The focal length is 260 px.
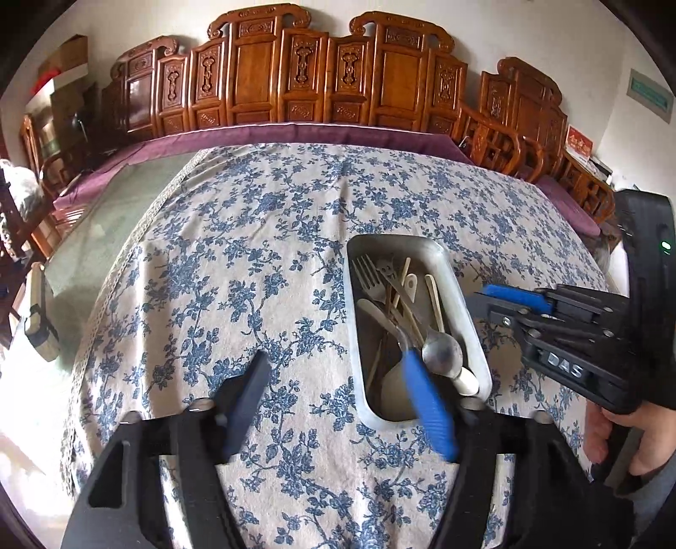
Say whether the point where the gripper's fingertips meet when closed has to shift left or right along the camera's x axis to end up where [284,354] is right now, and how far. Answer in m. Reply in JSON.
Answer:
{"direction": "left", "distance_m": 0.054}

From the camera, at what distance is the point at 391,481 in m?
0.185

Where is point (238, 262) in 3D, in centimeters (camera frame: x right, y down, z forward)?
(-13.3, -3.4, 33.0)

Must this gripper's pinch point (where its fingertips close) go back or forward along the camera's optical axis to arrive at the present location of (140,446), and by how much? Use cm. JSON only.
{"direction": "back", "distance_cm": 7.6}

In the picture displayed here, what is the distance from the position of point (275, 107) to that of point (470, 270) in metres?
1.167

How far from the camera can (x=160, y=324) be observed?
0.257 metres

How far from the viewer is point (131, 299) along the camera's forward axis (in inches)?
10.80

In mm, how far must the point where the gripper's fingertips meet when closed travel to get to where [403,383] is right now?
129

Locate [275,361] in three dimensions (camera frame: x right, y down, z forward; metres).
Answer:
(-0.064, 0.075, 0.253)

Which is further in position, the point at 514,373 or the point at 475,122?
the point at 475,122

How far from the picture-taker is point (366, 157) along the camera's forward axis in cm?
56.1

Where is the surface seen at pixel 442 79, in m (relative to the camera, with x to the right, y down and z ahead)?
(0.521, -1.030, 0.896)

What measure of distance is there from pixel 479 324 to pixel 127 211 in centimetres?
66.6

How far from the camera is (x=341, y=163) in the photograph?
0.524m

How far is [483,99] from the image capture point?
0.938 m

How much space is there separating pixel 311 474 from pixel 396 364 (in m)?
0.133

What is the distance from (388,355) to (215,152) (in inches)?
24.45

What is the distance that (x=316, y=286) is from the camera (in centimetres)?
31.4

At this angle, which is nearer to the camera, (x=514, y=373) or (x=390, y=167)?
(x=514, y=373)

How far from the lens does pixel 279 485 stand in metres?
0.176

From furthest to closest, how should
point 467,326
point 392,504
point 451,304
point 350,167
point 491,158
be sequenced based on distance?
point 491,158, point 350,167, point 451,304, point 467,326, point 392,504

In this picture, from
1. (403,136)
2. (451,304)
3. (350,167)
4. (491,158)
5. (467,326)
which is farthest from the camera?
(403,136)

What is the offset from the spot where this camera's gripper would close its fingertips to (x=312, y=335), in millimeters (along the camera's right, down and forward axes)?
(-27, 17, 144)

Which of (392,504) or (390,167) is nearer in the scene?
(392,504)

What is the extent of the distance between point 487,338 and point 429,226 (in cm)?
21.3

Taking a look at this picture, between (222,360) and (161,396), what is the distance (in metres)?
0.081

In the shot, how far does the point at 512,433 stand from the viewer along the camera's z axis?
0.208 feet
